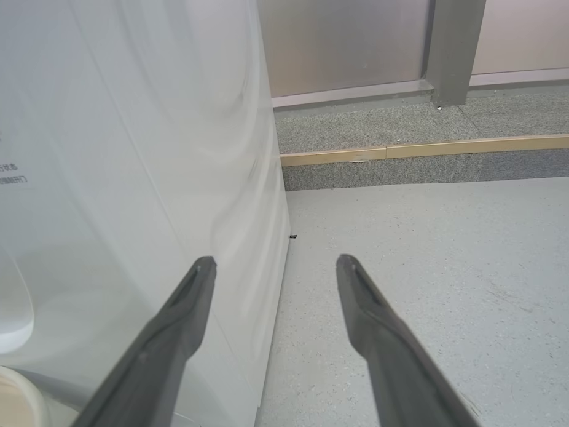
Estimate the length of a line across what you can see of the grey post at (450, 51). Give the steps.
Physical size ≈ 12.4 cm
Edges: (428, 49), (474, 54)
Apparent size = sqrt((474 - 428)^2 + (54 - 49)^2) = 46 px
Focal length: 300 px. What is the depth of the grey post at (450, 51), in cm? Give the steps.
Depth = focal length * physical size / apparent size = 300 * 12.4 / 46 = 80.9 cm
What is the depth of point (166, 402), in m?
0.066
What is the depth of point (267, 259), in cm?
49.2
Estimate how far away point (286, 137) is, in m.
0.886
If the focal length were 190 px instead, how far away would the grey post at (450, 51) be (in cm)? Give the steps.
Depth = focal length * physical size / apparent size = 190 * 12.4 / 46 = 51.2 cm
